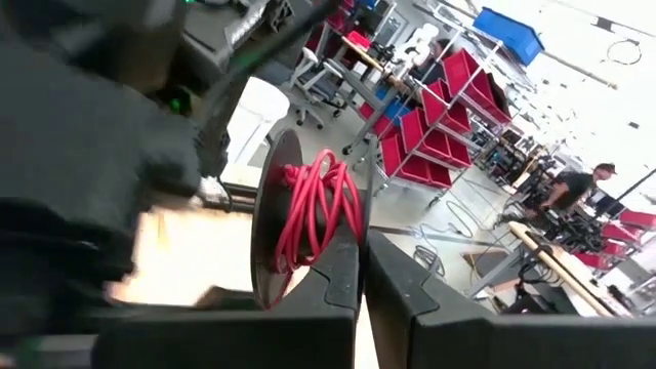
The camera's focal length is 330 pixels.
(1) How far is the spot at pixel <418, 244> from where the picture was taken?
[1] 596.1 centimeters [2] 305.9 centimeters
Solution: 2
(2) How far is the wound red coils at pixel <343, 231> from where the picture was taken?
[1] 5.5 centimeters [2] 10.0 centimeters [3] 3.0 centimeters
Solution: 2
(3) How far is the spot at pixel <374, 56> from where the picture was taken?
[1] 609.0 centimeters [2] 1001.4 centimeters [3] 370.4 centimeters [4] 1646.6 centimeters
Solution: 3
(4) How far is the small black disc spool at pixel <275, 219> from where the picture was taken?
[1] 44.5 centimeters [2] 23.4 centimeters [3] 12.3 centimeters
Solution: 3
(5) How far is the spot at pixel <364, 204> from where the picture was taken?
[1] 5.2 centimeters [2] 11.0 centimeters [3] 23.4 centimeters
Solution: 2
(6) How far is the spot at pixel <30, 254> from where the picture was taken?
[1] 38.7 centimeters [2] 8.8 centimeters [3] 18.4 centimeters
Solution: 2
